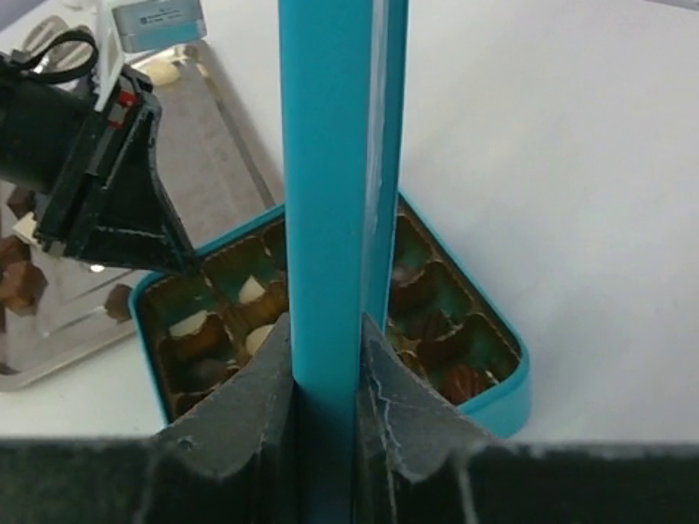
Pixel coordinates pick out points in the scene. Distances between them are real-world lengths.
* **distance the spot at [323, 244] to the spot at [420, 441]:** 0.028 meters
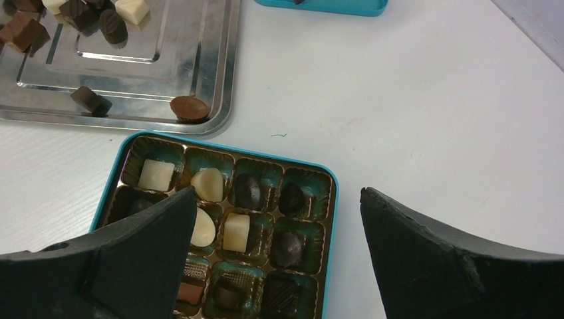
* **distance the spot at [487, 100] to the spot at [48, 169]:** 0.502 meters
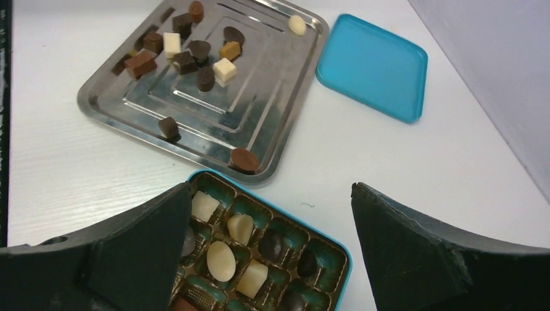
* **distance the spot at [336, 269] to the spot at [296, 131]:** 0.190 meters
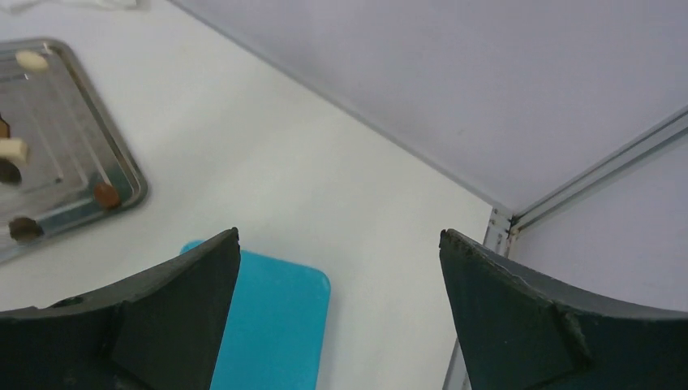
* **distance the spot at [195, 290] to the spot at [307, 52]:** 0.647 meters
